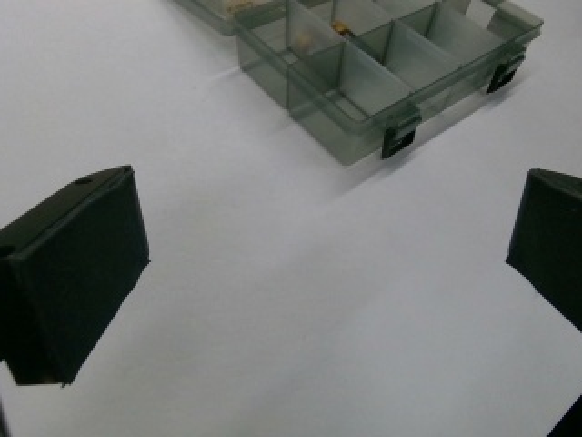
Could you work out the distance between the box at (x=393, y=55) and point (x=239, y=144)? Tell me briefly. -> That's roughly 0.140 metres.
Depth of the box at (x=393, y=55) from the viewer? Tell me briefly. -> 0.297 metres, roughly.
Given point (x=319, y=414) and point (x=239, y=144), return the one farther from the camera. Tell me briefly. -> The farther one is point (x=239, y=144).
